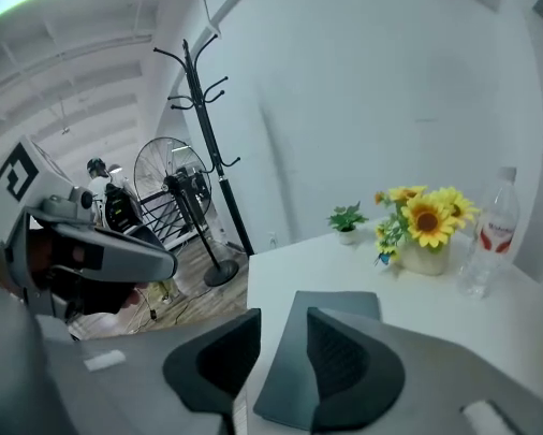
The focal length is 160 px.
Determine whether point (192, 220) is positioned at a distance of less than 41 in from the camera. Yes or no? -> No
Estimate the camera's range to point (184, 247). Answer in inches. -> Roughly 105 in
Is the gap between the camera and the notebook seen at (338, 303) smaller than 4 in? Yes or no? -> No
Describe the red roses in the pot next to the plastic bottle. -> They're yellow sunflowers, not red roses.
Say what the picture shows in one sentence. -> A wide-angle view past black gripper fingers shows a white table with a flat dark item, plants and a bottle, with a fan and a coat stand in the background.
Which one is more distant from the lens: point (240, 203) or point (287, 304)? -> Point (240, 203)
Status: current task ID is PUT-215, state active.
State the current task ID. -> PUT-215
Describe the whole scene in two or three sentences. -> A white table holds a flat dark grey-green item, a small potted green plant, a pot of yellow flowers and a clear plastic bottle with a red label. Black gripper fingers reach in from the bottom edge, and a white and grey device held in a hand is at the left. Behind them are a black coat stand, a large fan on a stand and a pale wall.
